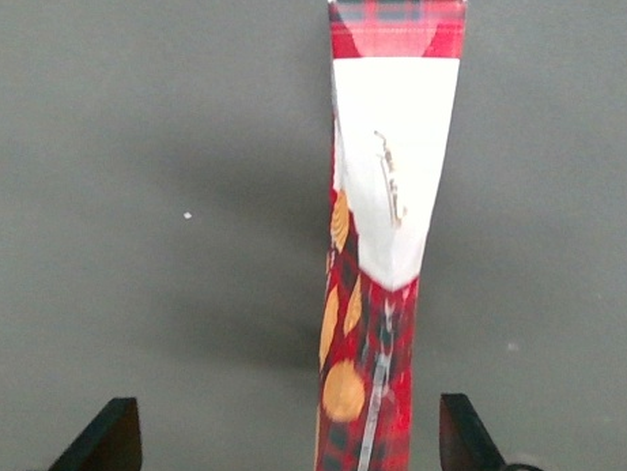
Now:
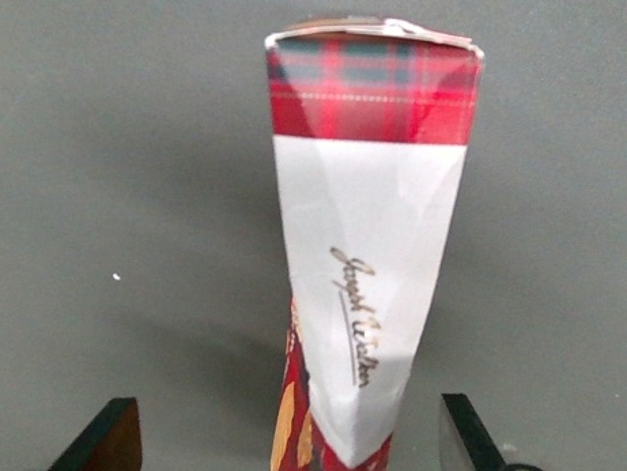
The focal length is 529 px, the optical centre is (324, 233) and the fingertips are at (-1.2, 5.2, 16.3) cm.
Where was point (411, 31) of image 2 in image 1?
out of view
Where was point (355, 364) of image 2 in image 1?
[392, 212]
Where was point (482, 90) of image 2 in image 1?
[474, 45]
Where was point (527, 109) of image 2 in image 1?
[510, 59]
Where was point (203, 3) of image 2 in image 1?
out of view
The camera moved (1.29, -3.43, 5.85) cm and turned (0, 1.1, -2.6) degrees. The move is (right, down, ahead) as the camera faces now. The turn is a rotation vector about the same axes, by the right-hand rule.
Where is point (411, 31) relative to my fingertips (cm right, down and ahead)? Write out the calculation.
In image 1: out of view, so can't triangulate
Depth by eye ≈ 18.3 cm
Right of the camera = (x - centre x) · depth / focal length = (411 - 324) · 18.3 / 529 = 3.0 cm
Down from the camera = (y - centre y) · depth / focal length = (31 - 233) · 18.3 / 529 = -7.0 cm
From the fingertips = (right, down, depth) - fingertips = (3.0, -7.0, 18.3) - (-1.2, 5.2, 16.3) = (4.2, -12.2, 2.0) cm
Between the fingers? no
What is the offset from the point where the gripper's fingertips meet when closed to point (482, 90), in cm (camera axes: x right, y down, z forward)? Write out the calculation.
In image 1: (474, 45)
Lens distortion: small
Corrected for the turn = (474, 45) rotated by (0, -1.1, 2.6) degrees = (471, 53)
Shift in y = 53 - 90 = -37 px
Pixels from centre = 53 - 233 = -180 px
Depth = (focal length · move down - pixels from centre · move ahead) / shift = (529 · (-3.43) - (-180) · 5.85) / (-37) = (-1814.47 - (-1053)) / (-37) = -761.47 / (-37) = 20.6 cm
Right of the camera = (x - centre x) · depth / focal length = (482 - 324) · 20.6 / 529 = 6.2 cm
Down from the camera = (y - centre y) · depth / focal length = (90 - 233) · 20.6 / 529 = -5.6 cm
From the fingertips = (right, down, depth) - fingertips = (6.2, -5.6, 20.6) - (-1.2, 5.2, 16.3) = (7.4, -10.8, 4.3) cm
Between the fingers? no
